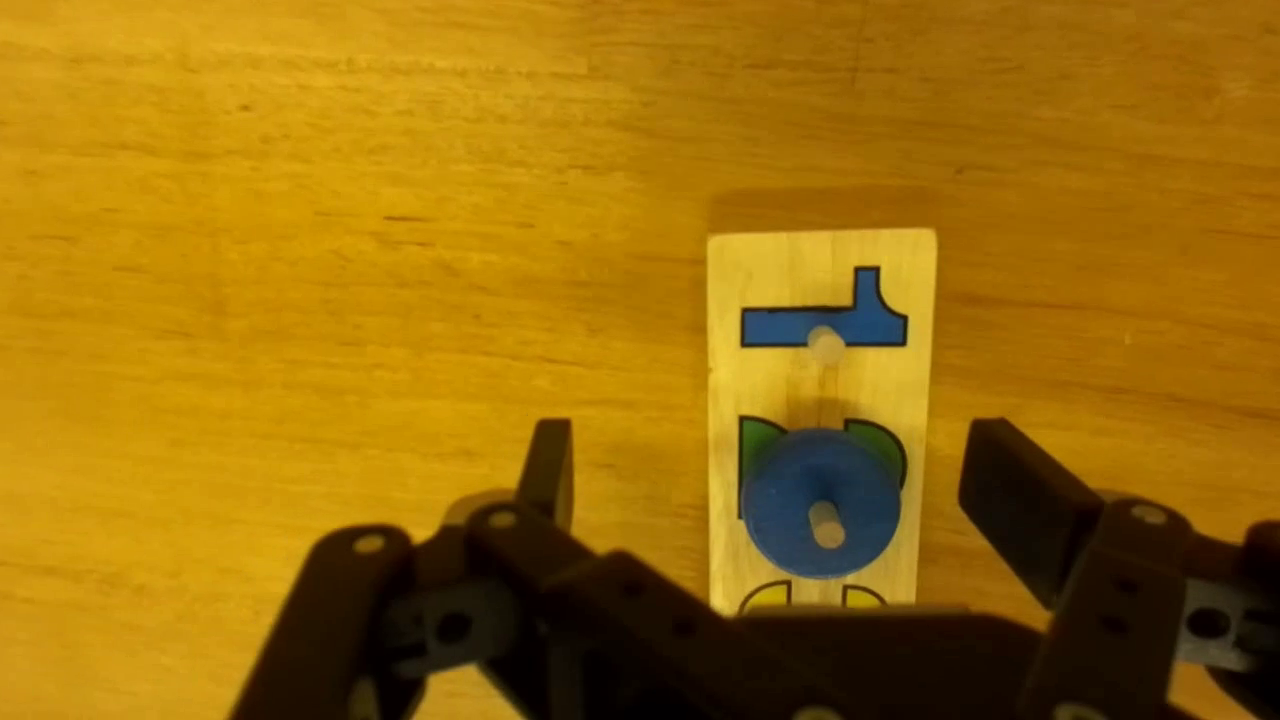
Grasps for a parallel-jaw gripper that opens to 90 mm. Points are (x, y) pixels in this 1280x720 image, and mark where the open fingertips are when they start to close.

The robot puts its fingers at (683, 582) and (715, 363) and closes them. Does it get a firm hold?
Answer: No

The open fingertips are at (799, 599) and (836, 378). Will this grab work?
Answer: Yes

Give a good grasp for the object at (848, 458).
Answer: [[702, 525], [934, 456]]

